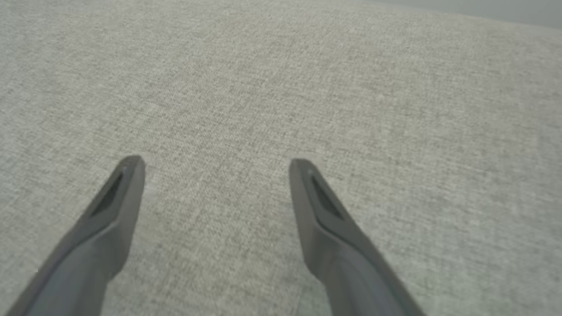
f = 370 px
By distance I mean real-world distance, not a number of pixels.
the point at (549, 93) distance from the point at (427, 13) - 9.2 cm
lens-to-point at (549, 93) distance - 17.6 cm
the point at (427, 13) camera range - 24.1 cm
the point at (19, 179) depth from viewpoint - 11.8 cm
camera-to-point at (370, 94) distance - 16.6 cm
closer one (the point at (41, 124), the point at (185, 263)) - The point at (185, 263)
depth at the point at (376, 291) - 7.3 cm
